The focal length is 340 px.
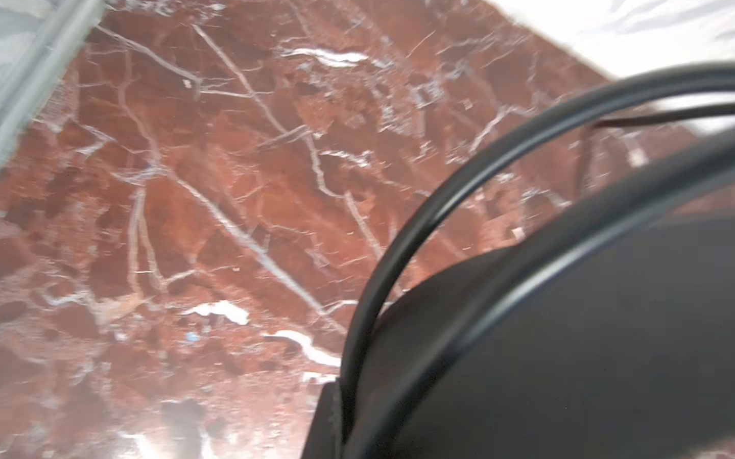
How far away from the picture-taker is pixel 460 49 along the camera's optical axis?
0.442 m

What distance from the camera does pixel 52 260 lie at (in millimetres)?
282

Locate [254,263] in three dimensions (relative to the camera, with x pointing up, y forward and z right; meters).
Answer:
(-0.029, 0.332, -0.110)

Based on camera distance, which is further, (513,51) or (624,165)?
(624,165)

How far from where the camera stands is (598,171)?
0.487m

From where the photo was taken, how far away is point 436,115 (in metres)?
0.417

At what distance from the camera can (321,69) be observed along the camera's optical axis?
378 mm

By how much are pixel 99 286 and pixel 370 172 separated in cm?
27.3

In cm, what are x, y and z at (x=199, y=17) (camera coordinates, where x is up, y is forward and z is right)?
(21.1, 34.4, -17.8)

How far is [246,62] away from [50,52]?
18.3 cm

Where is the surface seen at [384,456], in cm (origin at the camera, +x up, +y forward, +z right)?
(-4.0, 6.8, 0.3)

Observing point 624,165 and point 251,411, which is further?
point 624,165

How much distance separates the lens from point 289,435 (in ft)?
1.060

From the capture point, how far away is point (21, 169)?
0.924 ft

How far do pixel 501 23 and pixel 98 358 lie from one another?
0.583 metres

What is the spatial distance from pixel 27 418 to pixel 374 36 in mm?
473

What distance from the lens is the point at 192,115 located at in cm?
33.0

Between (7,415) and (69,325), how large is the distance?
69 millimetres

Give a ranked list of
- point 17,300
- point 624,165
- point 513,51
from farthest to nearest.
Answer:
point 624,165 > point 513,51 > point 17,300

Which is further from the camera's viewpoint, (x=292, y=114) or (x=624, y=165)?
(x=624, y=165)

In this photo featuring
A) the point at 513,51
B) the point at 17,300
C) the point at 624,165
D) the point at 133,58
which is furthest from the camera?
the point at 624,165

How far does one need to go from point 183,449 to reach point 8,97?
353 mm

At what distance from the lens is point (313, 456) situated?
0.243ft
